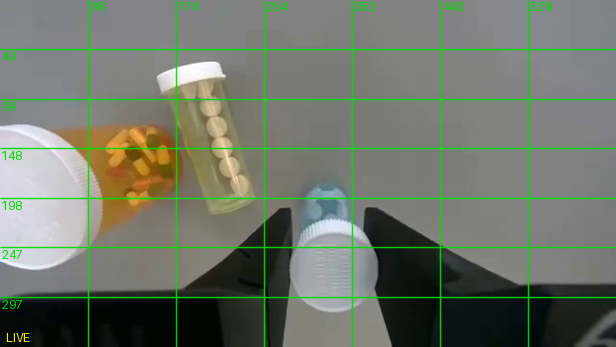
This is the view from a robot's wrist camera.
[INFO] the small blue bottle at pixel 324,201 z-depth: 13.7 cm.
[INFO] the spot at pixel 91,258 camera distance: 17.2 cm.
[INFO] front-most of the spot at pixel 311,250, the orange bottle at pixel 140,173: The spot at pixel 311,250.
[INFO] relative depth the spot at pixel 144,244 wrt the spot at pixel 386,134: 2.4 cm.
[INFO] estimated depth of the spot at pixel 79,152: 9.2 cm.
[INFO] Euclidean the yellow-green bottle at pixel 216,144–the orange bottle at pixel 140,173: 3.3 cm.
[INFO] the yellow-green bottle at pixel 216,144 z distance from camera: 13.9 cm.
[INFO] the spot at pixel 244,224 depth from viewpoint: 15.8 cm.
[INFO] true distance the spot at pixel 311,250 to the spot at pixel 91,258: 15.2 cm.
